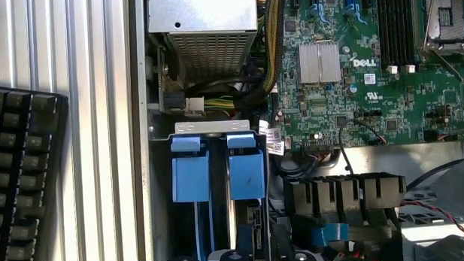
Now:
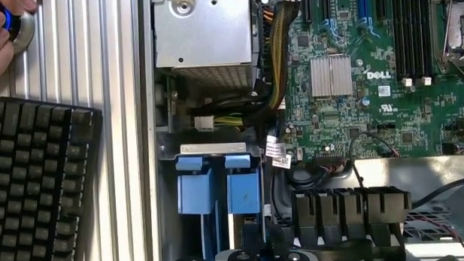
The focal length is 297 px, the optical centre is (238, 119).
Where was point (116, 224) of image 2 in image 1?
[83, 226]
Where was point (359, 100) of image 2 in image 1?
[346, 87]
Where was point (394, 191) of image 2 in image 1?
[388, 176]
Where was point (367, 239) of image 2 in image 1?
[364, 225]
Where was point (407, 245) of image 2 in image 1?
[402, 230]
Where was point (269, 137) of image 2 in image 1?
[262, 122]
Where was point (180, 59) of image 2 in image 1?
[177, 24]
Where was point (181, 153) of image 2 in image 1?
[176, 132]
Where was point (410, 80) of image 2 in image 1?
[395, 67]
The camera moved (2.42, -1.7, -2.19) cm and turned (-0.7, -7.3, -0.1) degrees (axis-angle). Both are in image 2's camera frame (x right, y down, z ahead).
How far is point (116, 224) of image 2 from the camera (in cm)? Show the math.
In image 1: (83, 226)
Lens distortion: small
With the camera's turn undone = (83, 226) rotated by (0.7, 7.3, 0.1) degrees = (129, 216)
Shift in x = 129 - 116 = 13 px
Pixels from centre = 129 - 238 = -109 px
Depth = (focal length * move right - pixels from centre * move ahead) / shift = (297 * 2.42 - (-109) * (-2.19)) / 13 = (718.74 - 238.71) / 13 = 480.03 / 13 = 36.9 cm
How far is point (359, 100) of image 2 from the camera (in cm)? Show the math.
In image 1: (346, 87)
Lens distortion: small
With the camera's turn undone = (346, 87) rotated by (0.7, 7.3, 0.1) degrees = (391, 82)
Shift in x = 391 - 359 = 32 px
Pixels from centre = 391 - 238 = 153 px
Depth = (focal length * move right - pixels from centre * move ahead) / shift = (297 * 2.42 - 153 * (-2.19)) / 32 = (718.74 - (-335.07)) / 32 = 1053.81 / 32 = 32.9 cm
